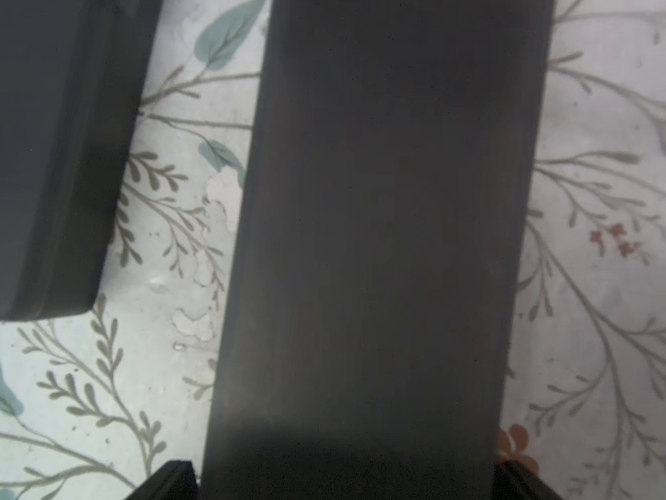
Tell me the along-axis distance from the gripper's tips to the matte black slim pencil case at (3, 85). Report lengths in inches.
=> 2 in.
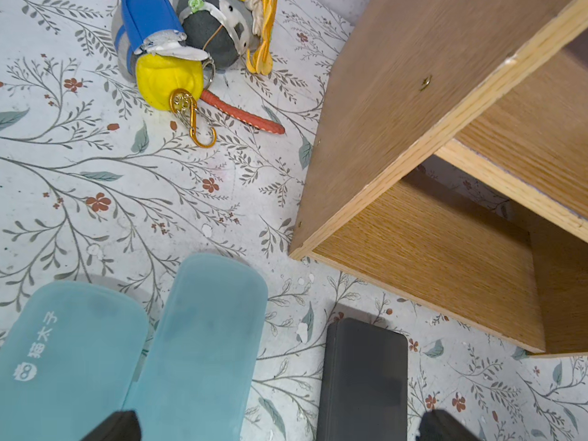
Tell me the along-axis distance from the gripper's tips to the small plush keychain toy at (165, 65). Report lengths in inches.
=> 9 in.
